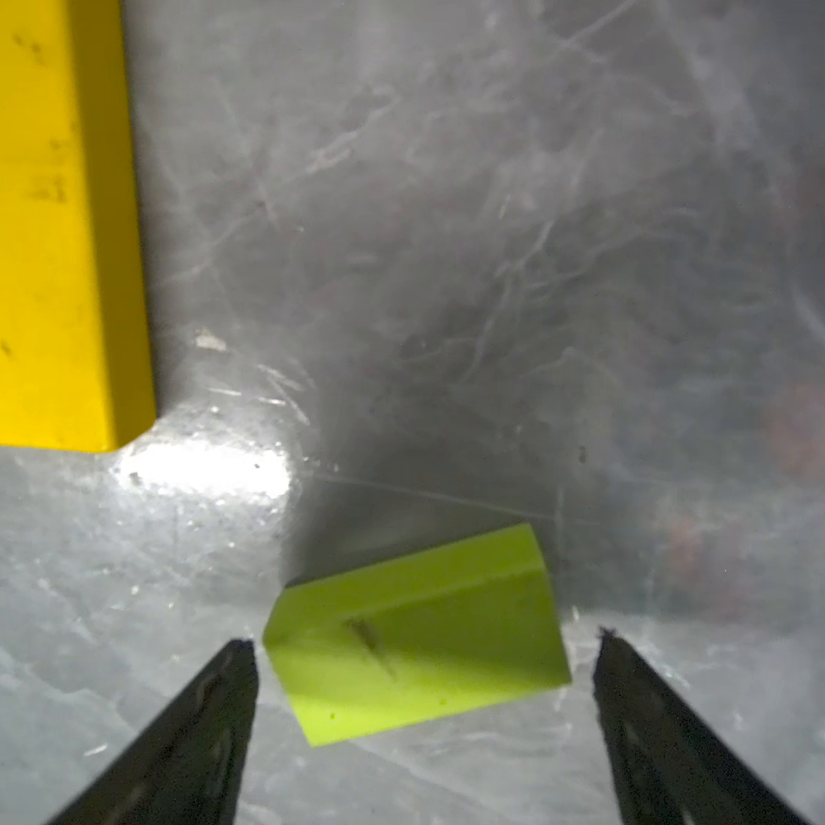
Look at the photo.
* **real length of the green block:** 5.8 cm
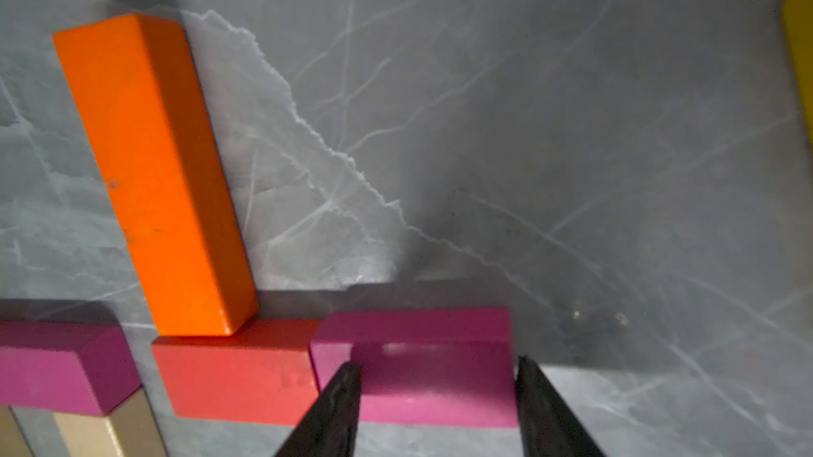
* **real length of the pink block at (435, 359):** 5.9 cm
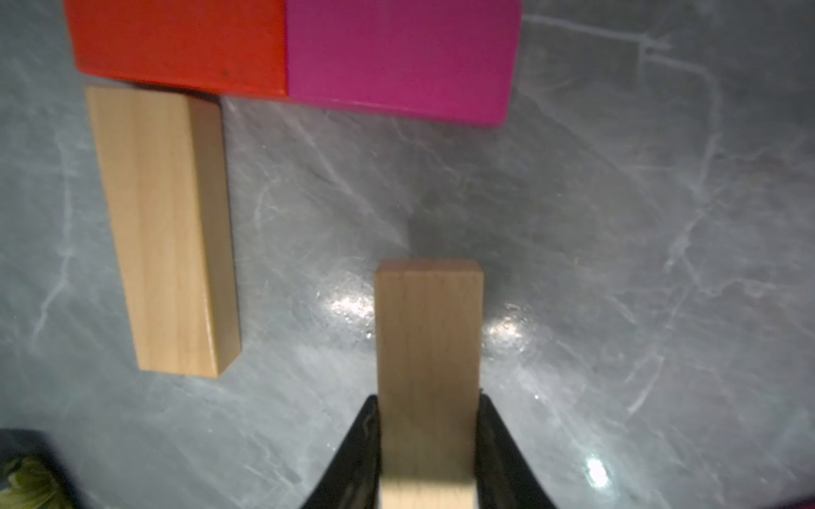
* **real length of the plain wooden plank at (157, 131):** 8.7 cm
